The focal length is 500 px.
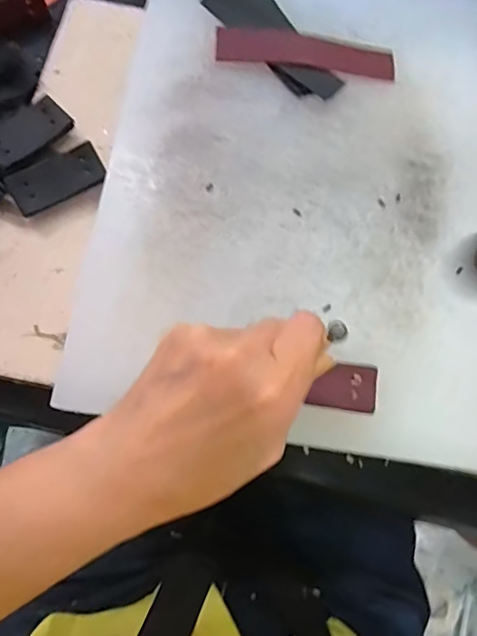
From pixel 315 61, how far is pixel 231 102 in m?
0.067

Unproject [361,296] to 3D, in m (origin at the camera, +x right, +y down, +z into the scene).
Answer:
(0.077, -0.013, 0.316)

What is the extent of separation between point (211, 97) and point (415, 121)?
143 mm

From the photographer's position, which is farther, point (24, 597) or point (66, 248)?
point (66, 248)

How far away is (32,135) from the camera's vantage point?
1.115ft

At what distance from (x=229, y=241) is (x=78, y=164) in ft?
0.381

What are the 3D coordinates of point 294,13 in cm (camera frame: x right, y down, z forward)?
(4.1, -22.4, 37.1)

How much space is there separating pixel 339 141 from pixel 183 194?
11.3cm

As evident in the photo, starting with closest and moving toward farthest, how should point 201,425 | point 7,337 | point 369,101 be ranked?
1. point 201,425
2. point 7,337
3. point 369,101

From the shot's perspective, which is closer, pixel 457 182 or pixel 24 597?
pixel 24 597

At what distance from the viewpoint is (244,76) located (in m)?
0.357

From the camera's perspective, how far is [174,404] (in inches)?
8.34

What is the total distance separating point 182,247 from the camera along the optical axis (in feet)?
1.056

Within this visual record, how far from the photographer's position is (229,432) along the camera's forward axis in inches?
8.09

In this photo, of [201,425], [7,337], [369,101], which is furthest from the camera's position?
[369,101]

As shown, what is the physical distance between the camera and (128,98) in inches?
13.87

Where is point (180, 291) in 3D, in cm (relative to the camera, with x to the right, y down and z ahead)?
(-3.7, -1.7, 31.6)

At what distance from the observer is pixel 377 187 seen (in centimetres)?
33.7

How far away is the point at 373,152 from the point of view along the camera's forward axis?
0.344m

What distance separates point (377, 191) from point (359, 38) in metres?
0.126

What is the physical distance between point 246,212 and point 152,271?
73 millimetres

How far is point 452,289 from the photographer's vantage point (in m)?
0.319

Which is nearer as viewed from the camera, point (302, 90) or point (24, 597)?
point (24, 597)
